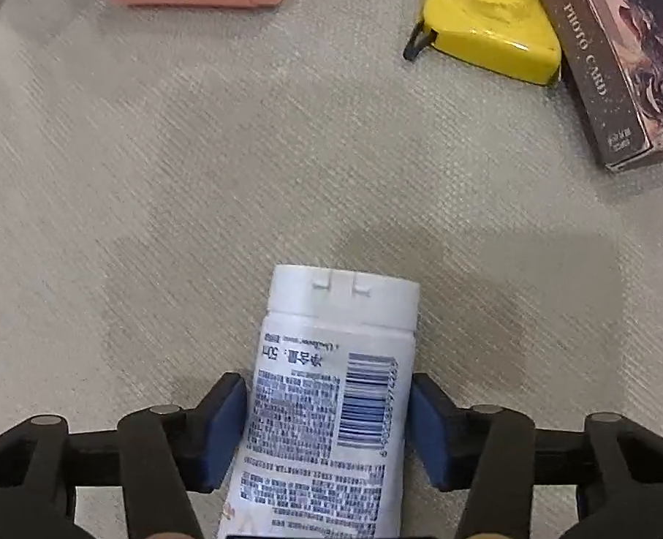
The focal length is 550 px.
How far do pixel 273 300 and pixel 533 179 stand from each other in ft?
0.328

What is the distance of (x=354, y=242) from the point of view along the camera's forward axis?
17.4 centimetres

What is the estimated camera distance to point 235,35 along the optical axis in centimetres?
19.6

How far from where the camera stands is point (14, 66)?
203mm

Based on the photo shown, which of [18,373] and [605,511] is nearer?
[605,511]

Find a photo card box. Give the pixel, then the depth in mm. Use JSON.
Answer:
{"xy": [622, 48], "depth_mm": 151}

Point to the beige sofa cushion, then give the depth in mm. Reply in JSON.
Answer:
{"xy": [74, 180], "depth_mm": 186}

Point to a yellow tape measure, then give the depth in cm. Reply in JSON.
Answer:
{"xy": [490, 12], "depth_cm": 17.5}

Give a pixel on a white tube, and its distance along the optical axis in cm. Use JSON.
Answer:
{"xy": [330, 355], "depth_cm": 13.4}

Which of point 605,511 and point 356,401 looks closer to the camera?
point 605,511

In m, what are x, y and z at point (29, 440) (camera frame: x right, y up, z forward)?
(-0.054, -0.031, 0.085)

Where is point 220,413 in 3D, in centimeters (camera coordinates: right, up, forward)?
(-2.4, -3.1, 11.6)

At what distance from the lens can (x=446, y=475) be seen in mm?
104

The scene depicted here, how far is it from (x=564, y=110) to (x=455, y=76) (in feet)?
0.141

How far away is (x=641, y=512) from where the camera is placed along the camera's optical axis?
6.2 centimetres

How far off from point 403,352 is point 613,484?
7.0cm

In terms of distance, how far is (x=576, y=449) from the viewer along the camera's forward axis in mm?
92

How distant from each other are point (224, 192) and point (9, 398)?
108 mm

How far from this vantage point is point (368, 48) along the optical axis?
0.629ft

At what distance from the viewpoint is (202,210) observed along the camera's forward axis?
0.590ft

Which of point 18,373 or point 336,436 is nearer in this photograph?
point 336,436
